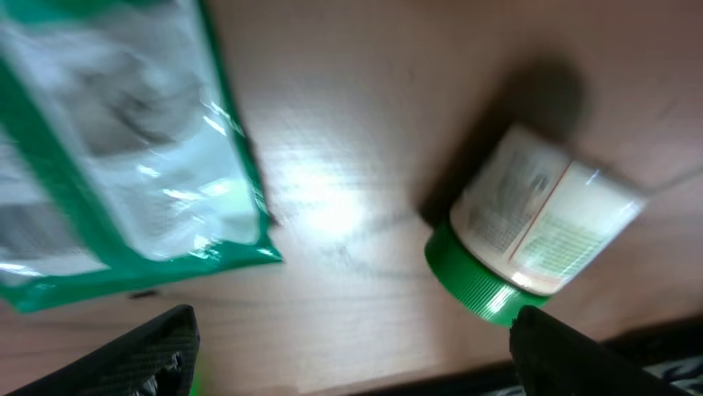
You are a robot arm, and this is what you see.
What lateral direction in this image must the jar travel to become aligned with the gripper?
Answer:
left
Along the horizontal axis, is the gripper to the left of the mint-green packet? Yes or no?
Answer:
no
